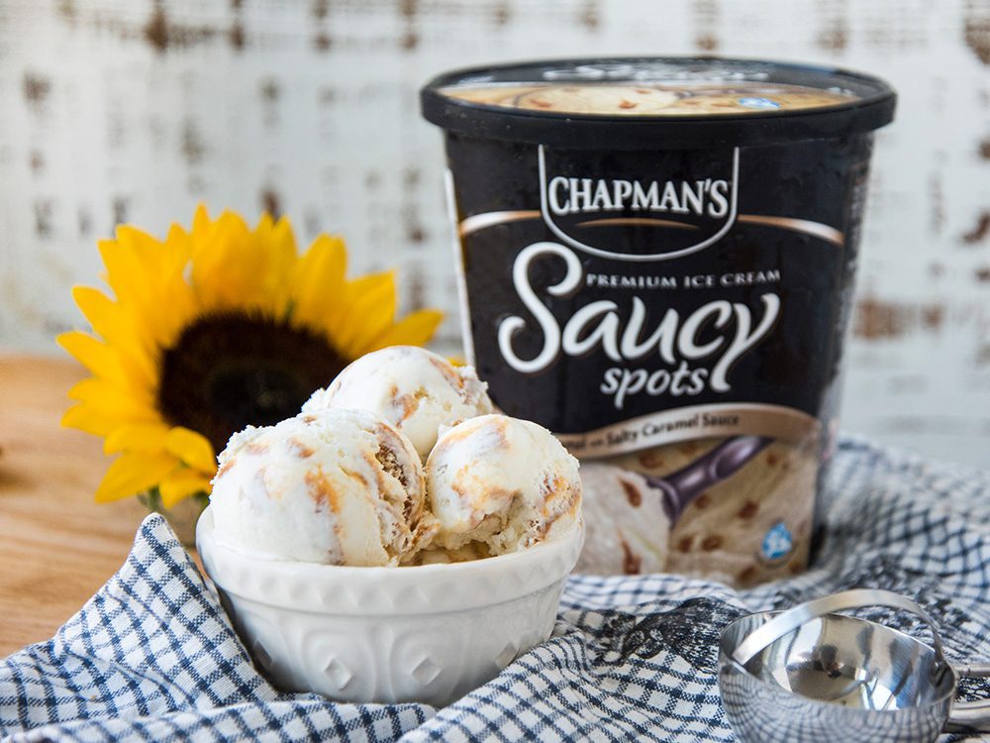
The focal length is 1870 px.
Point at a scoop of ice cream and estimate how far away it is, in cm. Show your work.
Pixel: (323, 491)
Opposite edges: (214, 483), (424, 497)
Span in pixels = √((424 − 214)² + (497 − 483)²) = 210 px
Physical span ≈ 5.2 cm
Distance = focal length × physical span / span in pixels = 1870 × 5.2 / 210 = 46.3 cm
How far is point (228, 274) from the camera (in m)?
0.607
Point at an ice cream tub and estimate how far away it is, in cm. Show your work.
Pixel: (666, 288)
Opposite edges: (611, 58), (738, 582)
Span in pixels = √((738 − 611)² + (582 − 58)²) = 539 px
Physical span ≈ 16.4 cm
Distance = focal length × physical span / span in pixels = 1870 × 16.4 / 539 = 56.9 cm
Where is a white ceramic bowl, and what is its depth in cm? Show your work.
Pixel: (389, 618)
Opposite edges: (235, 618), (555, 615)
Span in pixels = √((555 − 235)² + (618 − 615)²) = 320 px
Physical span ≈ 8.0 cm
Distance = focal length × physical span / span in pixels = 1870 × 8.0 / 320 = 46.8 cm
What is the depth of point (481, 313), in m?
0.586
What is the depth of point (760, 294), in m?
0.564
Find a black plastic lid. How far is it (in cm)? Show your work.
Pixel: (657, 128)
Opposite edges: (420, 100), (895, 100)
Span in pixels = 895 − 420 = 475 px
Physical span ≈ 14.2 cm
Distance = focal length × physical span / span in pixels = 1870 × 14.2 / 475 = 55.9 cm
